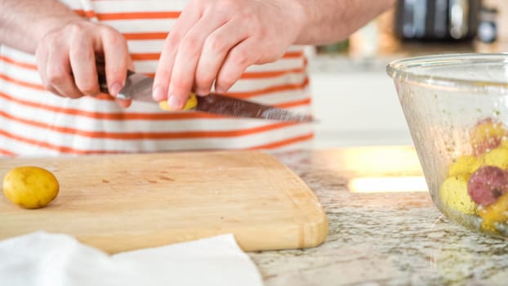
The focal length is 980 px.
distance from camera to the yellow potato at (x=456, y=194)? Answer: About 78 centimetres.
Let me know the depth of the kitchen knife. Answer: 98 centimetres from the camera.
